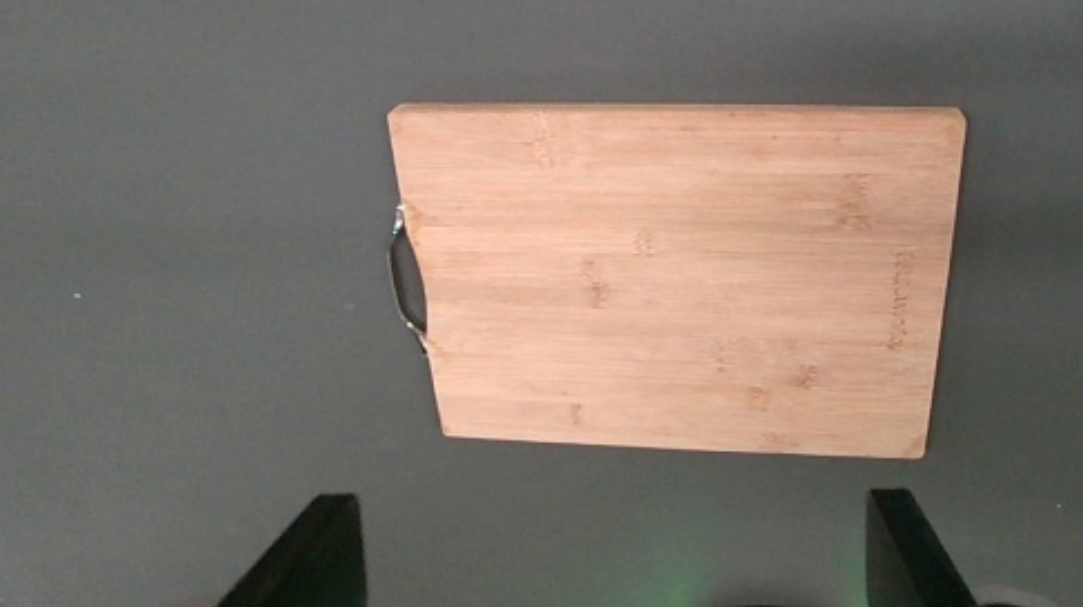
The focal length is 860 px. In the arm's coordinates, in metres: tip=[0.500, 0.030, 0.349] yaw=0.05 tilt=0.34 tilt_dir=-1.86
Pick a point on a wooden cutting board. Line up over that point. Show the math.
Wooden cutting board: pixel (652, 276)
Spot straight below the gripper: (723, 82)
Error right in the picture ≈ -0.042 m
Error up in the picture ≈ -0.120 m
Picture right, in the arm's axes = (cos(yaw), sin(yaw)) = (cos(0.05), sin(0.05)) = (0.999, 0.050)
Picture up, in the arm's axes = (-sin(yaw), cos(yaw)) = (-0.050, 0.999)
Move = error right · picture right + error up · picture up = -0.042 · (0.999, 0.050) + (-0.120) · (-0.050, 0.999) = (-0.036, -0.122) m
New position = tip + move = (0.500, 0.030) + (-0.036, -0.122) = (0.464, -0.092) m
Distance to move = √((-0.036)² + (-0.122)²) = 0.127 m
Lined up already (within 0.02 m)? 0.127 ≥ 0.02, so no
